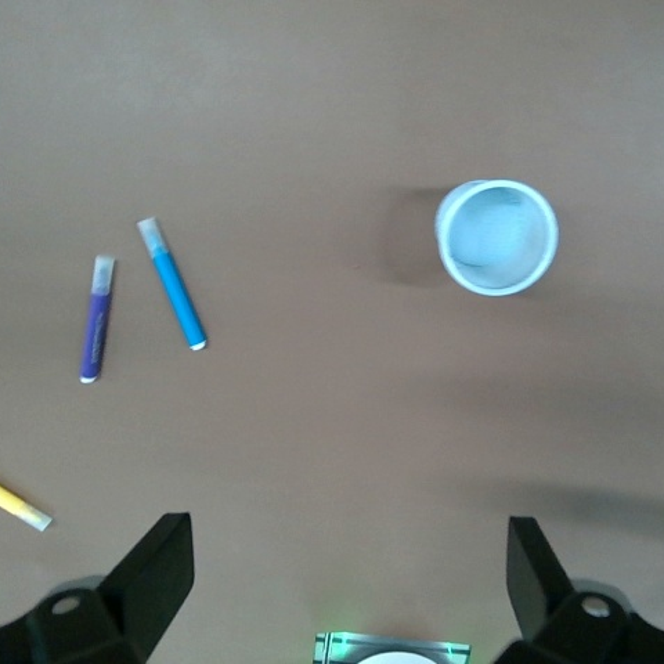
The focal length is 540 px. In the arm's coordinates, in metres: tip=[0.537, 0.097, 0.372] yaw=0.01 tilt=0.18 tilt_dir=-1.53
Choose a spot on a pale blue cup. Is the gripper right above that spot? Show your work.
Pale blue cup: pixel (495, 237)
Where the gripper would land: (375, 283)
Gap right in the image ≈ 0.115 m
Gap up in the image ≈ 0.046 m
Image right, in the arm's axes = (cos(yaw), sin(yaw)) = (cos(0.01), sin(0.01)) = (1.000, 0.010)
Image up, in the arm's axes = (-sin(yaw), cos(yaw)) = (-0.010, 1.000)
Move = gap right × image right + gap up × image up = 0.115 × (1.000, 0.010) + 0.046 × (-0.010, 1.000) = (0.115, 0.047) m
New position = tip + move = (0.537, 0.097) + (0.115, 0.047) = (0.652, 0.144) m
Distance to move = √(0.115² + 0.047²) = 0.124 m
Lined up (within 0.02 m)? 0.124 ≥ 0.02, so no
